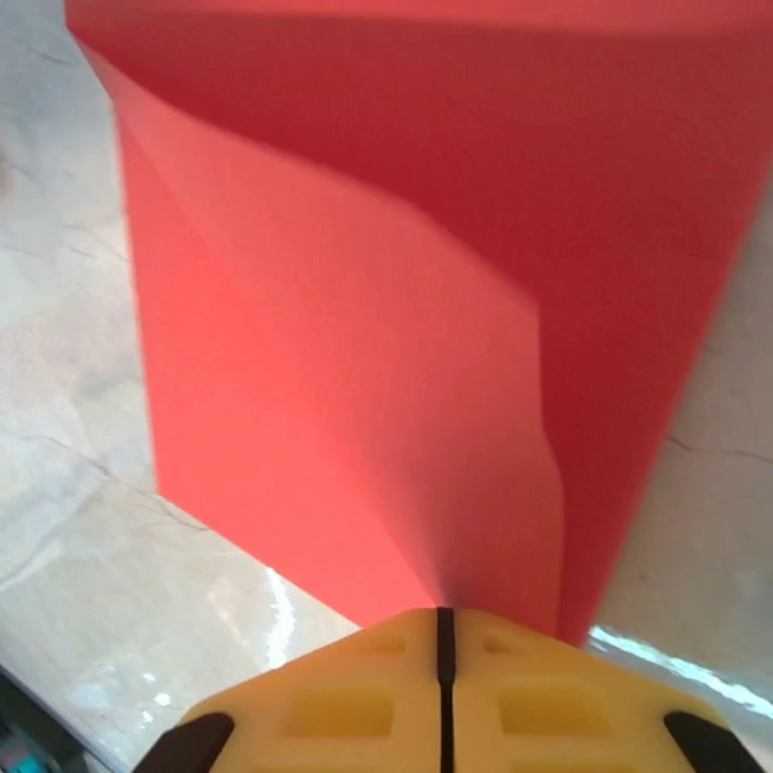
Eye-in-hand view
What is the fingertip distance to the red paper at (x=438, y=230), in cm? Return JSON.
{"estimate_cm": 5.7}
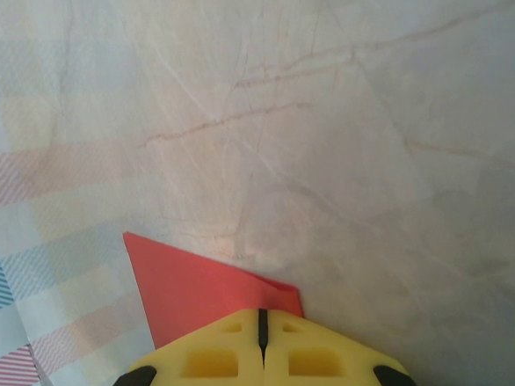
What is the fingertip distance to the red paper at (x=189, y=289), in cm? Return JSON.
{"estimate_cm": 3.9}
